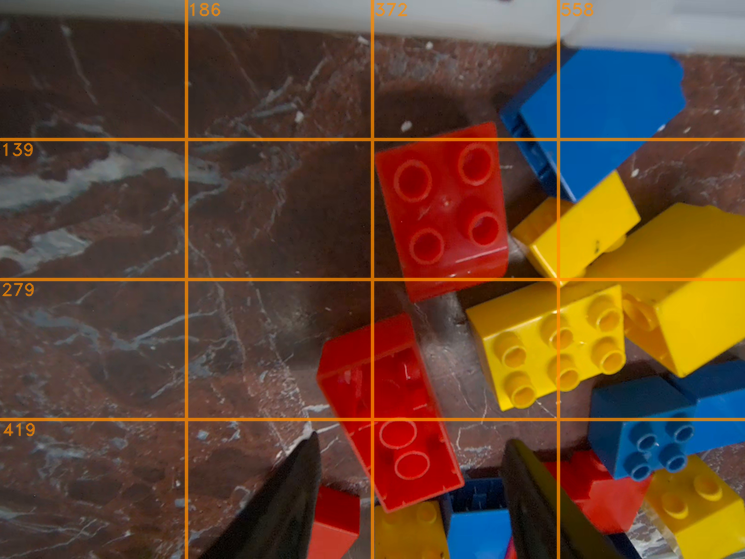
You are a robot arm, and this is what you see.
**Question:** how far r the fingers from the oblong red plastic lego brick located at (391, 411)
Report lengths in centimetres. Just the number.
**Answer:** 1.5

